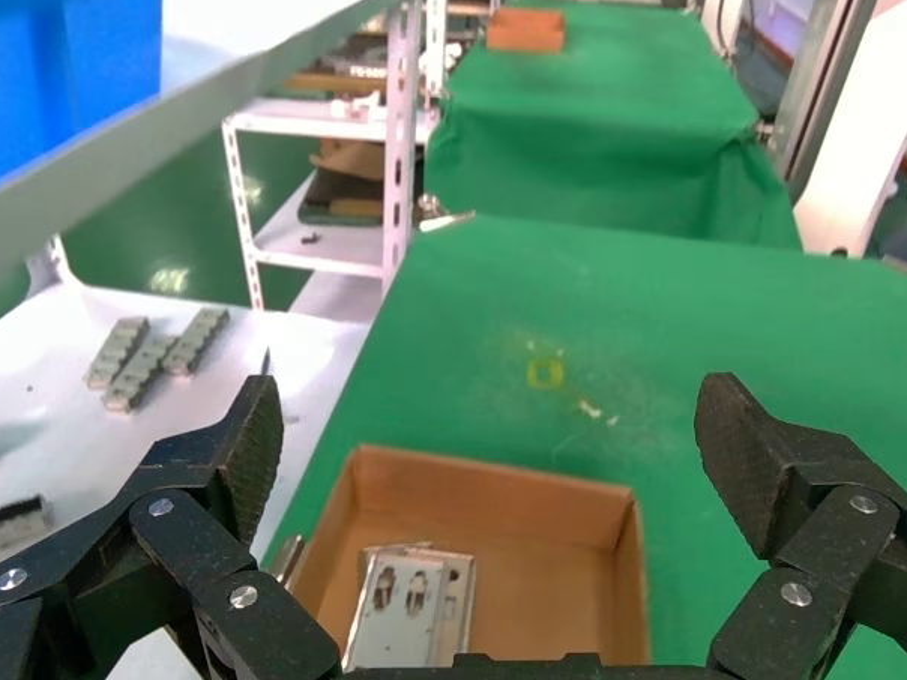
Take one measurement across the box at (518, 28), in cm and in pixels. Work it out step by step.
Real span ≈ 17.6 cm
Edge pixels: (489, 27), (564, 32)
Span in the image = sqrt((564 - 489)^2 + (32 - 27)^2) = 75 px
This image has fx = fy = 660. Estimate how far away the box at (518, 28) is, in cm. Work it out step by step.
Depth = focal length * real span / span in the image = 660 * 17.6 / 75 = 154.9 cm
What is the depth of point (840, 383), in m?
0.571
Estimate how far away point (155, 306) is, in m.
0.829
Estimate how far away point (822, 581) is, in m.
0.084
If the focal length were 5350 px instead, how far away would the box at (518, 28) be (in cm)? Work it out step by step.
Depth = focal length * real span / span in the image = 5350 * 17.6 / 75 = 1255.5 cm
